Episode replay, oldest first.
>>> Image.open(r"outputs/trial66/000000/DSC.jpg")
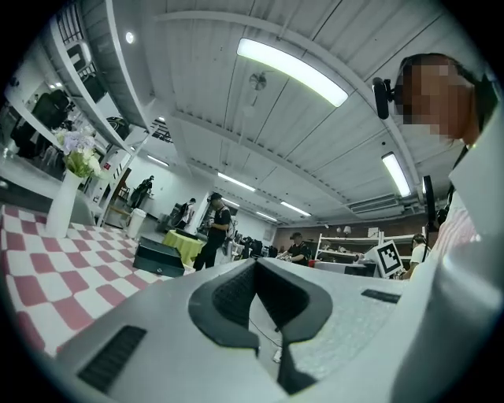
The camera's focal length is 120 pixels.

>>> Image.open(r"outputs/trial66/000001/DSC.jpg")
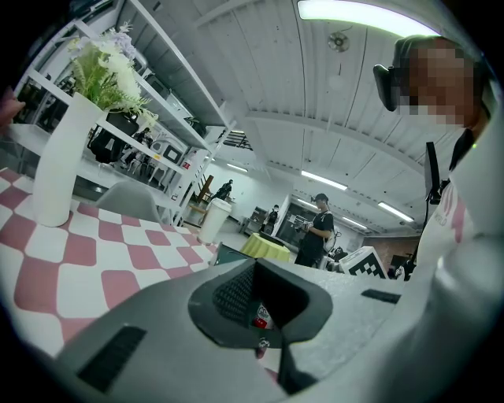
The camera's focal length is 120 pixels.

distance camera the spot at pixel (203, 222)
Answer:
Around 0.47 metres.
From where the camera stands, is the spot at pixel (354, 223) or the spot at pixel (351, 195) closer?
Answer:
Looks like the spot at pixel (351, 195).
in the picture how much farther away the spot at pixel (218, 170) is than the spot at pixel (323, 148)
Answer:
It's 3.16 metres farther away.
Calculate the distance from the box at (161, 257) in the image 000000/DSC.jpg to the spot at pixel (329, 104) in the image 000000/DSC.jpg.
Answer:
Straight line: 2.34 metres.
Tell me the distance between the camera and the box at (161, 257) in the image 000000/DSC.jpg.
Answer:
That's 0.52 metres.
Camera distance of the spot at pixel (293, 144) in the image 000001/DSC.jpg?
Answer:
Close to 2.77 metres.
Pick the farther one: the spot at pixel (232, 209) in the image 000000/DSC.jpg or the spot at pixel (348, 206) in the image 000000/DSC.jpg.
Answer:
The spot at pixel (232, 209) in the image 000000/DSC.jpg, I'd say.
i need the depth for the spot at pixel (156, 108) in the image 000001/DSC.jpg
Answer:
Somewhere near 0.82 metres.
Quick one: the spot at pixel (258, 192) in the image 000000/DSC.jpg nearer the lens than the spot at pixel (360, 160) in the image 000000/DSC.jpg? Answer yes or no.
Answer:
No.
